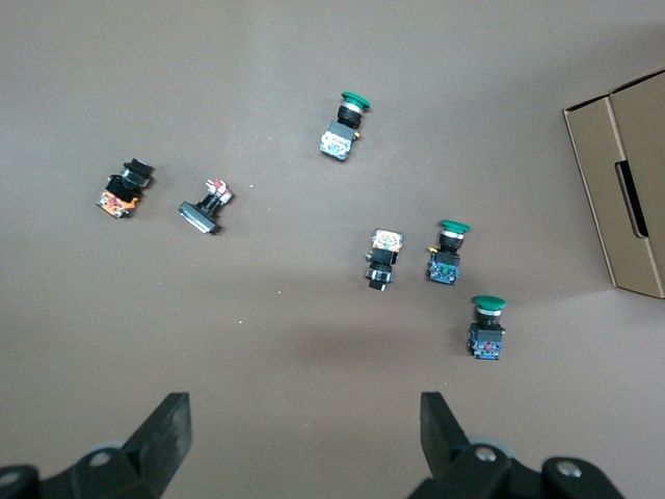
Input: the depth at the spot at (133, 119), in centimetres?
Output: roughly 51.8 cm
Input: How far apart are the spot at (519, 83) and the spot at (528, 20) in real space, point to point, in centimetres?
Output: roughly 7.6 cm
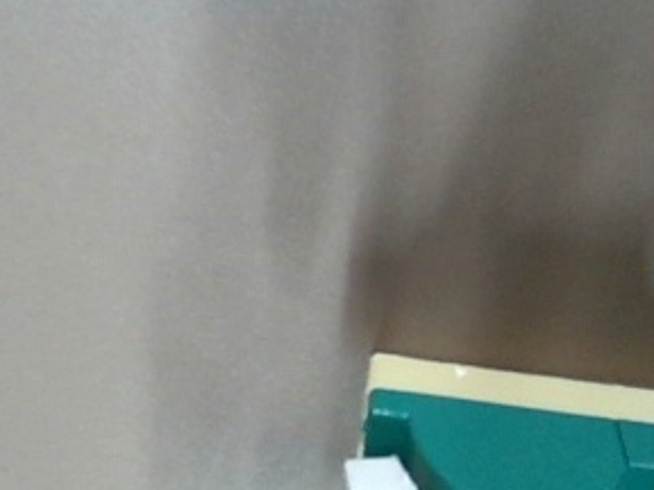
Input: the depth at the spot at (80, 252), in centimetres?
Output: roughly 19.6 cm
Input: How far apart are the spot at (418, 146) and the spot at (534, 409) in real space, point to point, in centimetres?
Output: roughly 5.9 cm
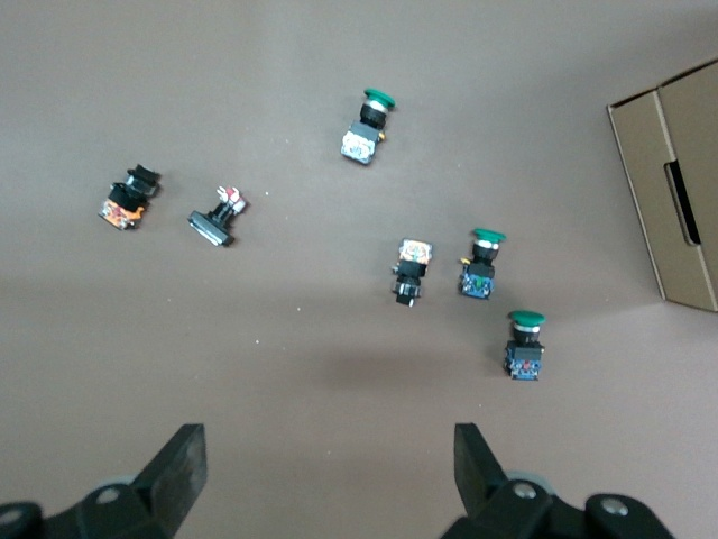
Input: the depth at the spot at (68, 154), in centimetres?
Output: roughly 51.9 cm
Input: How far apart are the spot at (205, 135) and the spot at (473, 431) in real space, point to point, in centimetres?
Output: roughly 48.3 cm
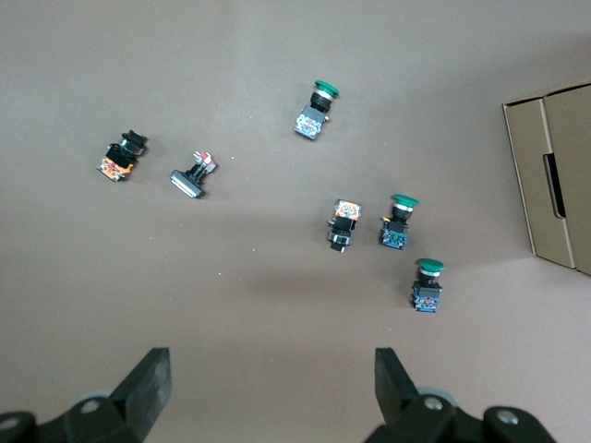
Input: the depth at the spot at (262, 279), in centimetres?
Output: roughly 56.7 cm
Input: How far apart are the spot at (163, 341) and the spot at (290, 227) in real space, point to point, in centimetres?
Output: roughly 28.4 cm
